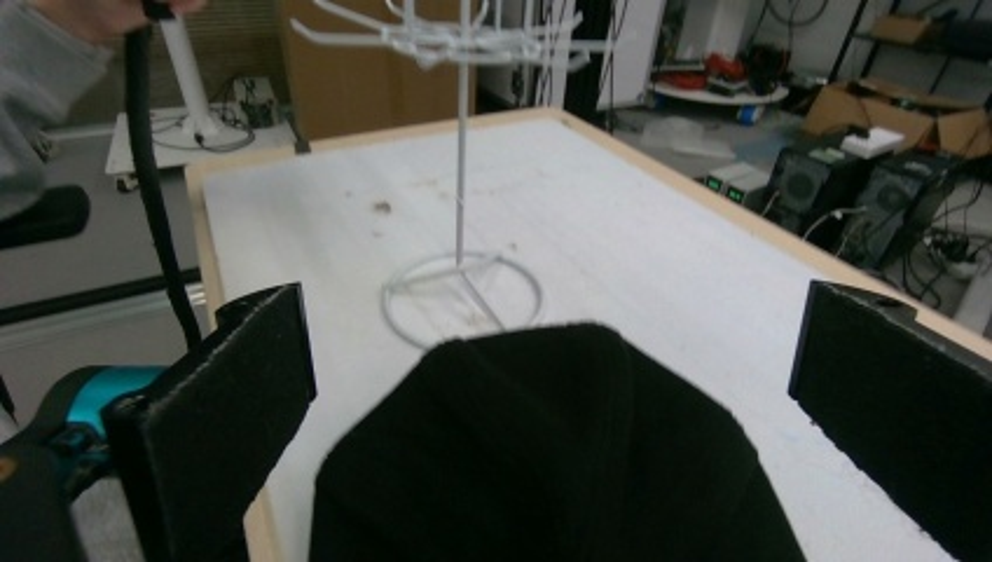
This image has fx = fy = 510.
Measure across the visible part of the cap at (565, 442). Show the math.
Real size: about 19.8 cm
Edge pixels: (340, 442), (749, 442)
Size in the image = 749 - 340 = 409 px
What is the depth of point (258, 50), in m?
2.393
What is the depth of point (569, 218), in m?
0.552
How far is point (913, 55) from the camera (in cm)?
255.6
